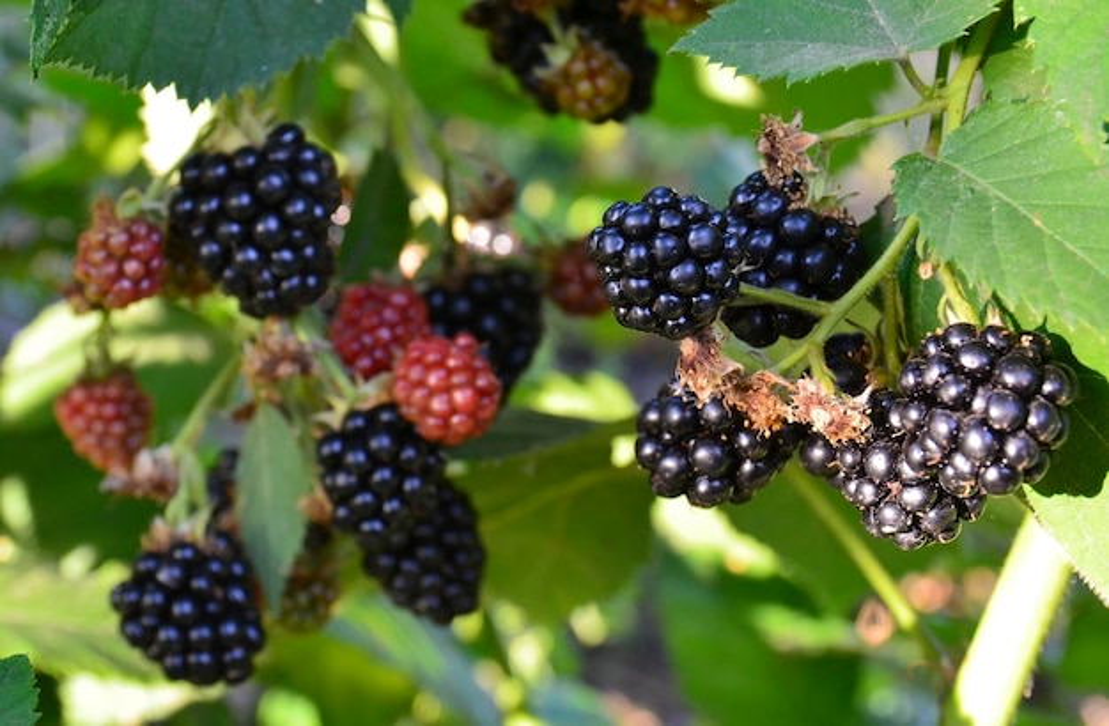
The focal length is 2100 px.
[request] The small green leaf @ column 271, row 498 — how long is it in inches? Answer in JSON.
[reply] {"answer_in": 1.1}
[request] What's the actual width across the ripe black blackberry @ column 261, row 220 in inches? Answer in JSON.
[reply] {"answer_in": 0.9}
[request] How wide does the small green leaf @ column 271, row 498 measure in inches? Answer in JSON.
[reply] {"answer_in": 0.4}
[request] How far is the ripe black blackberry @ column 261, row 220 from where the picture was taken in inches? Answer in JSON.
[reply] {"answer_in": 10.8}
